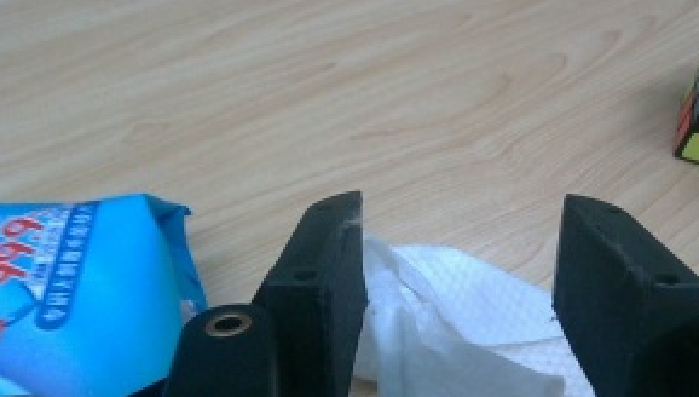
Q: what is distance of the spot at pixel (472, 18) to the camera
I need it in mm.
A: That's 321mm.
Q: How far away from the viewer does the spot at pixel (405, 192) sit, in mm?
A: It's about 225mm away.
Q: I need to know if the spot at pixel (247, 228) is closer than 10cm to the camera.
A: nope
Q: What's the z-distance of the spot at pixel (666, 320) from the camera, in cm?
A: 6.8cm.
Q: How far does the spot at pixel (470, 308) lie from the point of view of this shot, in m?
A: The depth is 0.177m.
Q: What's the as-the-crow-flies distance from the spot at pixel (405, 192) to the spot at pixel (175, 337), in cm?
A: That's roughly 12.0cm.
